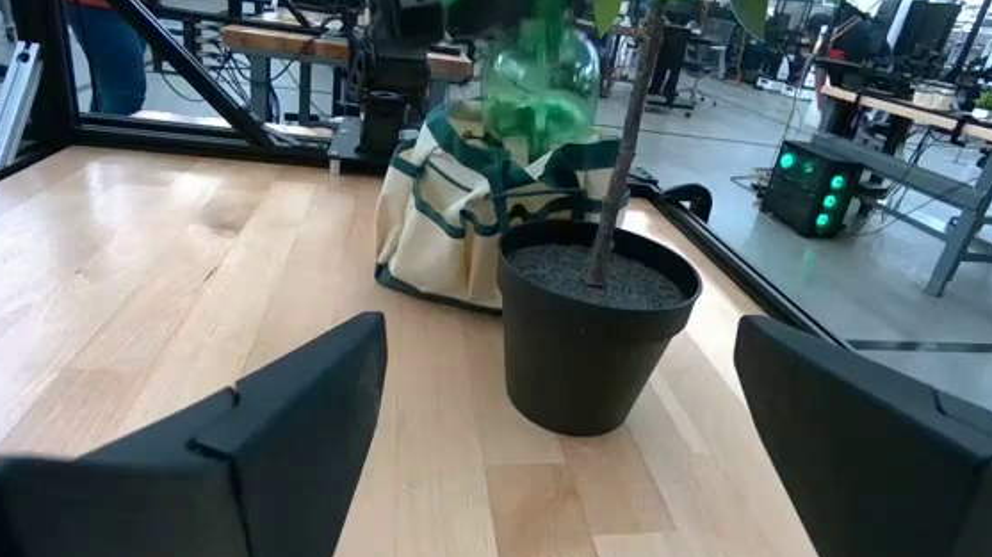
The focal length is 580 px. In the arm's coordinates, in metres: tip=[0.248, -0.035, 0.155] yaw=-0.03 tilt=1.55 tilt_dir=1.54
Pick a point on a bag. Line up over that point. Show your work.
Bag: at (463, 193)
Going straight down, the gripper lands: below the image
Offset right in the image ≈ -0.036 m
Offset up in the image ≈ 0.282 m
Image right, in the arm's axes = (cos(yaw), sin(yaw)) = (cos(-0.03), sin(-0.03)) = (1.000, -0.030)
Image up, in the arm's axes = (-sin(yaw), cos(yaw)) = (0.030, 1.000)
Move = offset right * image right + offset up * image up = -0.036 * (1.000, -0.030) + 0.282 * (0.030, 1.000) = (-0.028, 0.283) m
Target = tip + move = (0.248, -0.035) + (-0.028, 0.283) = (0.220, 0.248) m
Distance to move = sqrt((-0.028)^2 + 0.283^2) = 0.284 m
Lined up already (within 0.02 m)? 0.284 >= 0.02, so no
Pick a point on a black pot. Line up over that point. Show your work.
Black pot: at (585, 349)
Going straight down, the gripper lands: below the image
Offset right in the image ≈ 0.041 m
Offset up in the image ≈ 0.166 m
Image right, in the arm's axes = (cos(yaw), sin(yaw)) = (cos(-0.03), sin(-0.03)) = (1.000, -0.030)
Image up, in the arm's axes = (-sin(yaw), cos(yaw)) = (0.030, 1.000)
Move = offset right * image right + offset up * image up = 0.041 * (1.000, -0.030) + 0.166 * (0.030, 1.000) = (0.046, 0.165) m
Target = tip + move = (0.248, -0.035) + (0.046, 0.165) = (0.294, 0.130) m
Distance to move = sqrt(0.046^2 + 0.165^2) = 0.171 m
Lined up already (within 0.02 m)? 0.171 >= 0.02, so no
